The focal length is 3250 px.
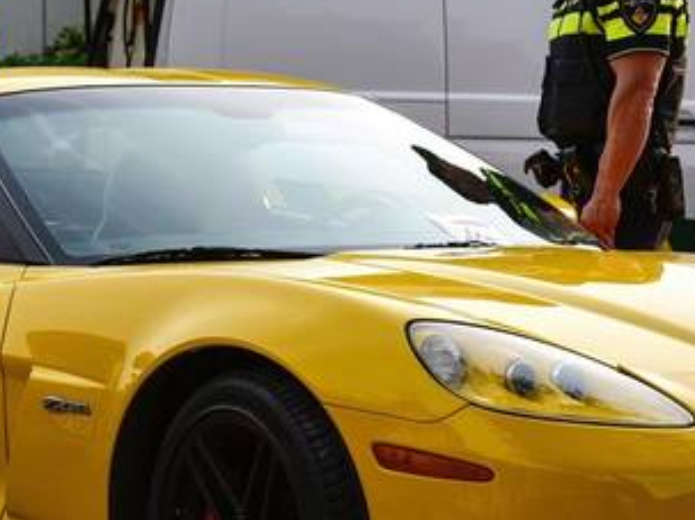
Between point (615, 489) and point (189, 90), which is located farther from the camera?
point (189, 90)

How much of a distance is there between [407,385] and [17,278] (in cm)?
124

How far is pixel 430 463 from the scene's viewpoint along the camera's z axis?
5.42m

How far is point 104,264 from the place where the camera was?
6404mm

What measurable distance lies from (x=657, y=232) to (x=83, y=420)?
2841 mm

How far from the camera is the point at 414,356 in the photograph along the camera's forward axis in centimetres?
555

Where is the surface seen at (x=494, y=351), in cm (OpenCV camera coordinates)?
(25, 16, 554)

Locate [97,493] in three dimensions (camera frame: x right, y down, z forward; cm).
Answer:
(-47, 44, 605)

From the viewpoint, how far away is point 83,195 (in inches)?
263

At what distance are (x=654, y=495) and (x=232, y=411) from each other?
31.9 inches

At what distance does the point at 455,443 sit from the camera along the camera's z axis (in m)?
5.41

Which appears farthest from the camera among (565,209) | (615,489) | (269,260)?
(565,209)

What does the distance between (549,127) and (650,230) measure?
432mm

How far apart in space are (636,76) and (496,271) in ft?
7.98

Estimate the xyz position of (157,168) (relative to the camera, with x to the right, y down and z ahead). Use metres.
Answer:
(-0.39, -0.19, 6.72)

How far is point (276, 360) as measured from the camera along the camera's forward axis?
5.67 m

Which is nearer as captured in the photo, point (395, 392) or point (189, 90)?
point (395, 392)

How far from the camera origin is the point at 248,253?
6.38 meters

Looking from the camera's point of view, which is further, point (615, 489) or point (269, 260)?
point (269, 260)

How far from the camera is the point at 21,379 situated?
6.27 meters

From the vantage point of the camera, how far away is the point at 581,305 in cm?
584

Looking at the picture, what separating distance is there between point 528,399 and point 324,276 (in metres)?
0.66

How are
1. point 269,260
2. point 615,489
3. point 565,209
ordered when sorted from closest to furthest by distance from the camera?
point 615,489 → point 269,260 → point 565,209
